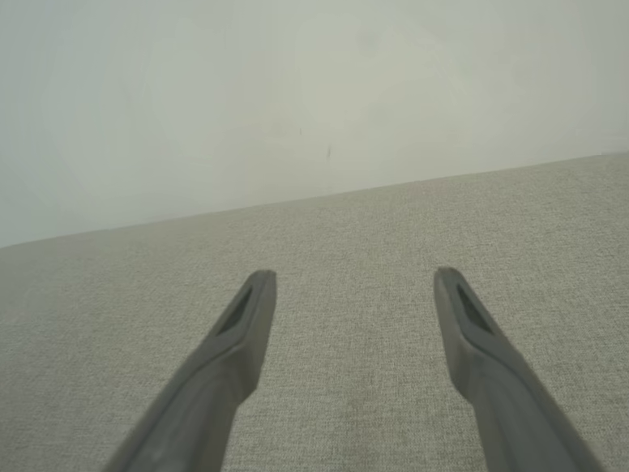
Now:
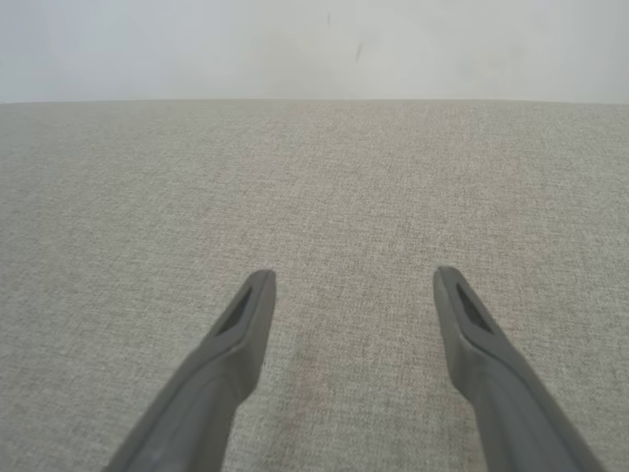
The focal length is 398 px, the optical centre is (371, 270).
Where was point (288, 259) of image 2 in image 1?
[309, 330]
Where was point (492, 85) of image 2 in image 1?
[440, 160]
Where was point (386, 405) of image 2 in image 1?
[391, 411]
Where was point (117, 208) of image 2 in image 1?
[174, 315]
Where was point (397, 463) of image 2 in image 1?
[404, 445]
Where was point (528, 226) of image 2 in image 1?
[470, 277]
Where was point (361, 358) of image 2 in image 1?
[371, 385]
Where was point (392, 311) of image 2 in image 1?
[386, 351]
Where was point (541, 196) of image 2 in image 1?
[477, 254]
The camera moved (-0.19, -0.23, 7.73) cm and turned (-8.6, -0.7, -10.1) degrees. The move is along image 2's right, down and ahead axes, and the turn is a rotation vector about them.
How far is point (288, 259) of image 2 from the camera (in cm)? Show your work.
Match in image 1: (309, 330)
Lens distortion: small
With the camera's turn undone = (309, 330) rotated by (8.6, 0.7, 10.1) degrees = (310, 259)
Disparity in x = 310 - 288 = 22 px
Pixels from centre = 310 - 371 = -61 px
Depth = (focal length × move right - pixels from centre × move ahead) / disparity = (398 × (-0.19) - (-61) × 7.73) / 22 = (-75.62 - (-471.53)) / 22 = 395.91 / 22 = 18.0 cm
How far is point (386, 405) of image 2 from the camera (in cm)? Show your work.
Match in image 1: (391, 411)
Lens distortion: small
With the camera's turn undone = (391, 411) rotated by (8.6, 0.7, 10.1) degrees = (376, 349)
Disparity in y = 349 - 405 = -56 px
Pixels from centre = 349 - 270 = 79 px
Depth = (focal length × move down - pixels from centre × move ahead) / disparity = (398 × (-0.23) - 79 × 7.73) / (-56) = (-91.54 - 610.67) / (-56) = -702.21 / (-56) = 12.5 cm
